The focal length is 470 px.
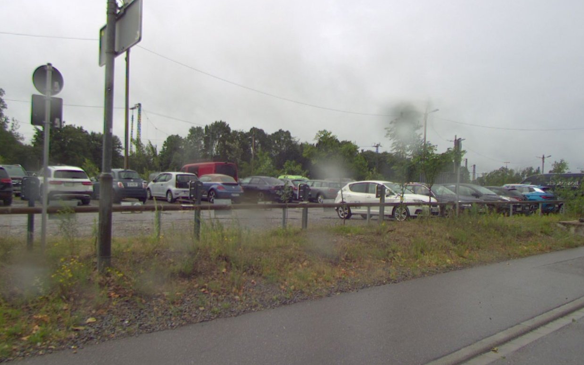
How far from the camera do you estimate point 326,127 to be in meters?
9.48

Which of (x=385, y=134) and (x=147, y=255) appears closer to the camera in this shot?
(x=147, y=255)

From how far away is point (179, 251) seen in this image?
641cm

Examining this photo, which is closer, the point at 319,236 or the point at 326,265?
the point at 326,265

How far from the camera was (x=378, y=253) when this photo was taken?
850 cm

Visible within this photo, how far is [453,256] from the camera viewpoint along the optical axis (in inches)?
363

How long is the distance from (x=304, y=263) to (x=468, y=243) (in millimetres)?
4605

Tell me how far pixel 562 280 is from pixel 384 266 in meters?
2.84

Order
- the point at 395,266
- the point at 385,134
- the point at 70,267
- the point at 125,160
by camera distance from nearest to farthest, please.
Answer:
the point at 70,267 → the point at 395,266 → the point at 385,134 → the point at 125,160

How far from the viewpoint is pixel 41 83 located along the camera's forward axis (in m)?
6.43

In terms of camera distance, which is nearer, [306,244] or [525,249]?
[306,244]

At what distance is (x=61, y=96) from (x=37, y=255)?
7.35 feet

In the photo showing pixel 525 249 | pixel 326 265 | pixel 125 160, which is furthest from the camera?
pixel 125 160

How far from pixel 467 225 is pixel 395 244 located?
12.0 ft

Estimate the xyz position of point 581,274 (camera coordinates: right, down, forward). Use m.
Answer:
(5.10, 1.56, 8.57)

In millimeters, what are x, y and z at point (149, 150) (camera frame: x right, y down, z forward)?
(-7795, -1677, 25336)

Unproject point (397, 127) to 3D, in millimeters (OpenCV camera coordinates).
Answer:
(2808, -1419, 12845)

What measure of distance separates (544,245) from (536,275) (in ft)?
12.6

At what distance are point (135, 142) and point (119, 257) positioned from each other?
19.7 meters

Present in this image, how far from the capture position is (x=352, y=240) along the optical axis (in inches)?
345

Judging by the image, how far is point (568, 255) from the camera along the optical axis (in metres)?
10.7

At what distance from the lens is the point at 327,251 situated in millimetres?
7993

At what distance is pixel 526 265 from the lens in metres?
9.12
